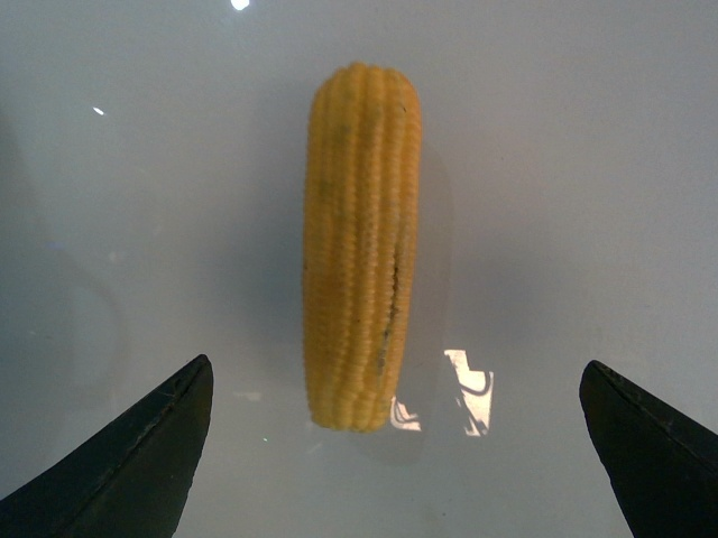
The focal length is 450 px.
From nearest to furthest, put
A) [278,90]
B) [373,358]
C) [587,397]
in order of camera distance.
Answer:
[587,397], [373,358], [278,90]

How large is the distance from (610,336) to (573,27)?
0.15m

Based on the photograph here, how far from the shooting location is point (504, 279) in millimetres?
218

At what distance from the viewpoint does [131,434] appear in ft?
0.24

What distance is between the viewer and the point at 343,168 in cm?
17.4

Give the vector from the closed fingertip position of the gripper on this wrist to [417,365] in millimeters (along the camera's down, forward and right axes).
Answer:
(23, 121, 21)

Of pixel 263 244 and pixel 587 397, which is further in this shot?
pixel 263 244

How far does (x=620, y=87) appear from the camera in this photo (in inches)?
8.37

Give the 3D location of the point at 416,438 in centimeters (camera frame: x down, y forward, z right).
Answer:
(8.2, 22.3, 2.9)

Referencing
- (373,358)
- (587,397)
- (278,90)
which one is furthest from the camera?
(278,90)

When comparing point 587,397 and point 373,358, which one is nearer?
point 587,397

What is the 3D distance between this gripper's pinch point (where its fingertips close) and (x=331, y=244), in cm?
8.7

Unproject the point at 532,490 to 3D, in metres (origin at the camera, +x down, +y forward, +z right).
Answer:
(0.107, 0.220, 0.086)

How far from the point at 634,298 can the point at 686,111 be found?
9.2 cm

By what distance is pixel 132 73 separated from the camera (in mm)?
240

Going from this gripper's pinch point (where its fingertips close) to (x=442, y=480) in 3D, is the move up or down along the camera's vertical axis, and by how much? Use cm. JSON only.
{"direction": "down", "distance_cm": 8.1}

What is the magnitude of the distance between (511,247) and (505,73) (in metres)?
0.09

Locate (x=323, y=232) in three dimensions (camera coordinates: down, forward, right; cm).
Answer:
(-1.7, 17.9, -1.4)

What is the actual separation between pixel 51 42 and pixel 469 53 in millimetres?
228

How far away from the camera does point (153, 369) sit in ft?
0.78

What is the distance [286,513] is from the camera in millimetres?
231

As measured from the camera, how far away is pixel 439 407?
22.2cm

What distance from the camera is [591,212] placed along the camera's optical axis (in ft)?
0.71

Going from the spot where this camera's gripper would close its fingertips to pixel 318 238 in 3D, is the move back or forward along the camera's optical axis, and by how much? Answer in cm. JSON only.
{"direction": "forward", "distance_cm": 8.0}

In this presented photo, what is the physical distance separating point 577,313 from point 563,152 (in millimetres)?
78

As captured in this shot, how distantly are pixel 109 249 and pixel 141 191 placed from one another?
0.04 meters

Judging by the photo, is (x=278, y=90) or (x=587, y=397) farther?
(x=278, y=90)
